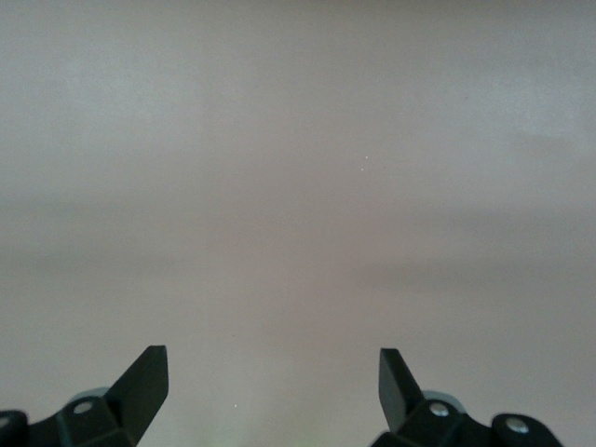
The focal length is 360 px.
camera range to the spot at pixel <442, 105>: 0.52m
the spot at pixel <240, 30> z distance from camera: 0.50m
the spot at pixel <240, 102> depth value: 0.53m
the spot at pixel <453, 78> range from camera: 0.51m
